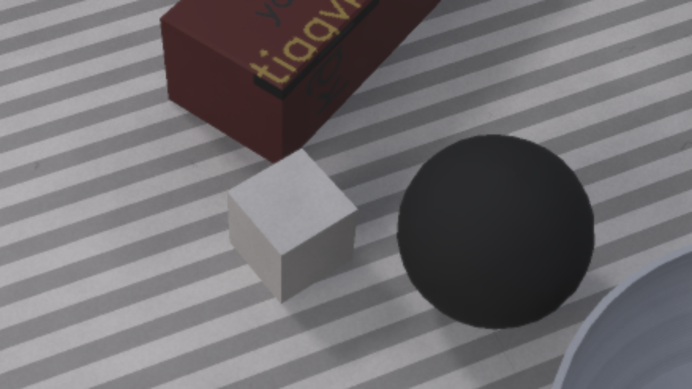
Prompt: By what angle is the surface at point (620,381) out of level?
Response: 50 degrees

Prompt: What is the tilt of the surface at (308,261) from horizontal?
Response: 90 degrees

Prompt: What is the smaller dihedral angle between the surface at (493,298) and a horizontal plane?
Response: 75 degrees

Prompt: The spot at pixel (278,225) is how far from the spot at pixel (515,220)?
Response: 0.053 meters

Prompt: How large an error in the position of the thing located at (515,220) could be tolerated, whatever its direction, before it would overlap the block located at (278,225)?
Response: 0.009 meters

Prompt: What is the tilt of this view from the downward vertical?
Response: 35 degrees

